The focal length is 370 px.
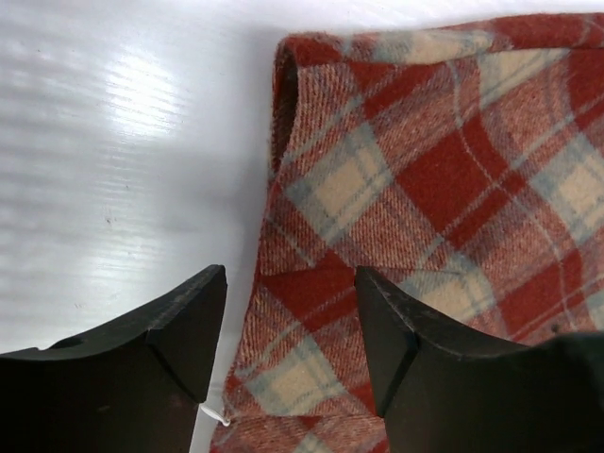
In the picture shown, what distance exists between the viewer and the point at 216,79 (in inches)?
5.82

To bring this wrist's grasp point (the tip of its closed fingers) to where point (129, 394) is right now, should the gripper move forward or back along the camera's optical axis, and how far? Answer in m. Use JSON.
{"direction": "back", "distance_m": 0.070}

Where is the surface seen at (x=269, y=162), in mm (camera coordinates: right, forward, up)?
(-16, 165, 31)

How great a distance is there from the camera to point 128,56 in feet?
0.452

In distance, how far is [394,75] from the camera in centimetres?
15.5

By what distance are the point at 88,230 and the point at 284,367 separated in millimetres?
118

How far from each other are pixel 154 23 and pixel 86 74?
32 millimetres

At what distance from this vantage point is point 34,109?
0.136 meters

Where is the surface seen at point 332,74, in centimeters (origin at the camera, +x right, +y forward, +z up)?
(1.1, 14.5, 6.2)

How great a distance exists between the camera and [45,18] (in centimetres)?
12.8

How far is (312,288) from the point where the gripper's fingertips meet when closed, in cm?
4.3

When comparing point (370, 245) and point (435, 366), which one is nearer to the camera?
point (435, 366)

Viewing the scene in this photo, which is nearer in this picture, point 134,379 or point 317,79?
point 134,379

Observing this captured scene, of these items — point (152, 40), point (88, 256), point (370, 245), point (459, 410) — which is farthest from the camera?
point (370, 245)

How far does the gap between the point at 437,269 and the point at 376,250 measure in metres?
0.040

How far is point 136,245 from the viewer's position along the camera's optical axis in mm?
163

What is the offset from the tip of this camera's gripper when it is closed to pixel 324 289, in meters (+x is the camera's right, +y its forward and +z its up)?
(0.016, 0.041, -0.013)

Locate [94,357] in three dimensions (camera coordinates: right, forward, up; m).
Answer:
(-0.038, 0.066, -0.023)

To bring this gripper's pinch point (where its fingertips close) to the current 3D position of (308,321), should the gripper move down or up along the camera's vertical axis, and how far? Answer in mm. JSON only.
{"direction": "down", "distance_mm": 31}

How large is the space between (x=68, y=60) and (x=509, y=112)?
196mm

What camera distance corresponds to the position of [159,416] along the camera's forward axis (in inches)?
3.73

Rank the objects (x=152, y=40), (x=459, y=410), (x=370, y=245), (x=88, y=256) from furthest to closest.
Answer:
(x=370, y=245)
(x=88, y=256)
(x=152, y=40)
(x=459, y=410)

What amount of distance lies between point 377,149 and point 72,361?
0.144 meters

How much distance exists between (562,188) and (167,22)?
0.216 meters

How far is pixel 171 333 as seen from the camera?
100 mm

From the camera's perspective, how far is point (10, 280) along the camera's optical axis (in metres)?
0.155

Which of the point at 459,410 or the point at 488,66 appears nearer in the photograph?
the point at 459,410
